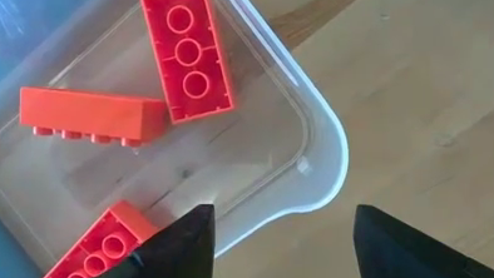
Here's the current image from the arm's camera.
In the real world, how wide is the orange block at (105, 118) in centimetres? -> 2.4 cm.
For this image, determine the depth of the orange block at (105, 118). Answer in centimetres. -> 19.5 cm.
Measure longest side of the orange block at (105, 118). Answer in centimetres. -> 7.1 cm.
